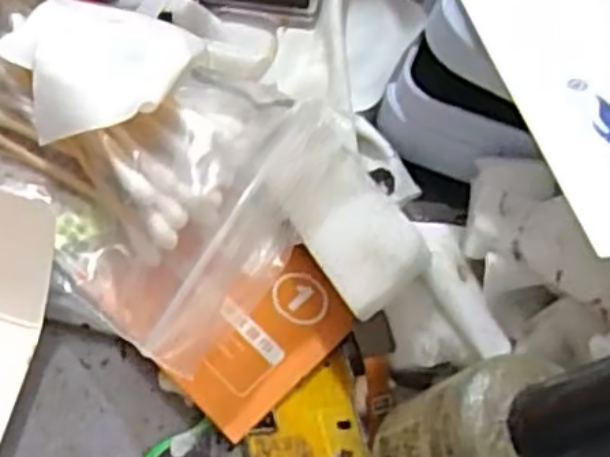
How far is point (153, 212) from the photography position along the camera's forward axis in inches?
6.80

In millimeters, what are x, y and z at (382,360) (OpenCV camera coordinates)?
(15, 29, 182)

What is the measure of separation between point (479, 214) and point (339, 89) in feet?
0.154

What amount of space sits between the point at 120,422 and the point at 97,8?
108 millimetres

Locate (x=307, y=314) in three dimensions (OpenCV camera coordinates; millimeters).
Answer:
(-1, 20, 189)

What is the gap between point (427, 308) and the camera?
0.182 meters

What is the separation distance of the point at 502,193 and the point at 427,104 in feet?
0.088

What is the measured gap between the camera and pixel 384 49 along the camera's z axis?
217 millimetres

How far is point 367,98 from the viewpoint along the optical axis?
0.206m

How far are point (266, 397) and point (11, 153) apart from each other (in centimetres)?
8.9

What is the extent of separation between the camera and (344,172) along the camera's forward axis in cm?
18.6

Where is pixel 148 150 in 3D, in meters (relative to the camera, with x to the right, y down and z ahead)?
(-0.038, -0.018, 0.179)

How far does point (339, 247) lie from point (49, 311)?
0.068m

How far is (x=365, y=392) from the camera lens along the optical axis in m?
0.181

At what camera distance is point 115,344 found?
0.584 feet

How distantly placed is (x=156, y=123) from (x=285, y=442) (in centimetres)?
7.7

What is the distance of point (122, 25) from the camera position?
0.196m

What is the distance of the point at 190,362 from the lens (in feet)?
0.513
